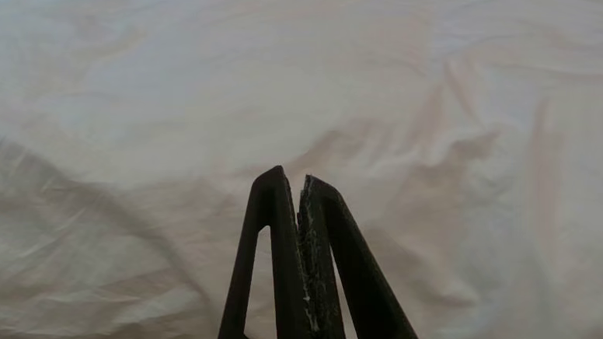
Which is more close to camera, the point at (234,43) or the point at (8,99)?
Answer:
The point at (8,99)
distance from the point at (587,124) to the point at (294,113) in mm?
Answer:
220 mm
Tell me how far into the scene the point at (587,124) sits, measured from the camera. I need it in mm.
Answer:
398 mm
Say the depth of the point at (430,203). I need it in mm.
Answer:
370 mm
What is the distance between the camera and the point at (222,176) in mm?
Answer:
351 mm
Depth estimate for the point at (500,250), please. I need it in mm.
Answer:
367 mm
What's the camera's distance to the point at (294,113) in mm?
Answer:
383 mm
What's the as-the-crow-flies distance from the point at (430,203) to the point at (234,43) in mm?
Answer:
217 mm
